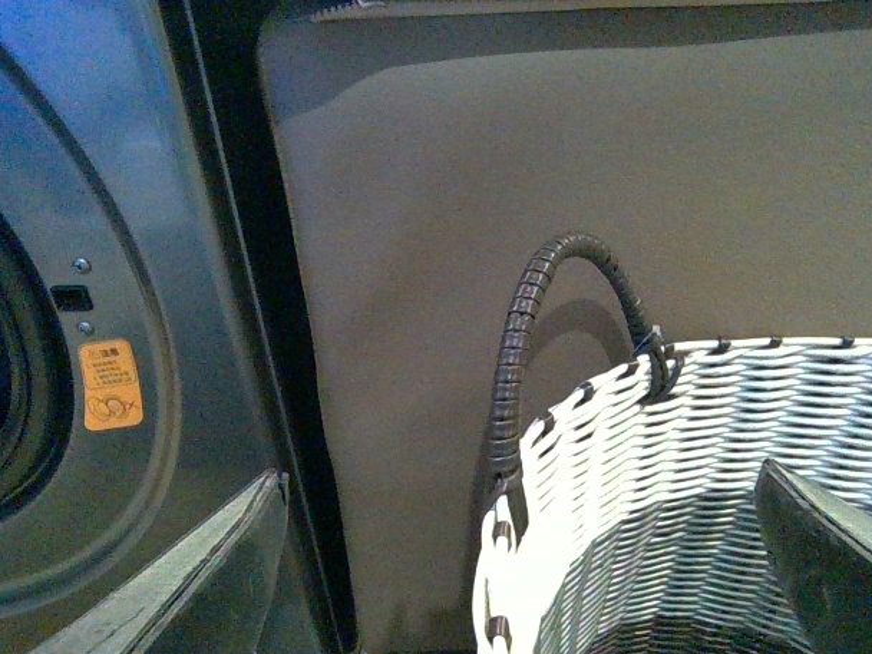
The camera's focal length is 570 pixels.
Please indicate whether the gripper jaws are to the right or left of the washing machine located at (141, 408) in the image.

right

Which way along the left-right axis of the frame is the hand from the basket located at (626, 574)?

left

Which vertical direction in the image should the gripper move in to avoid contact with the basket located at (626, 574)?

up

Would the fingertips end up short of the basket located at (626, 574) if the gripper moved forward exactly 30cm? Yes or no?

no

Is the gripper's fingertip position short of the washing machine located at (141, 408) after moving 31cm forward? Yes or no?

no

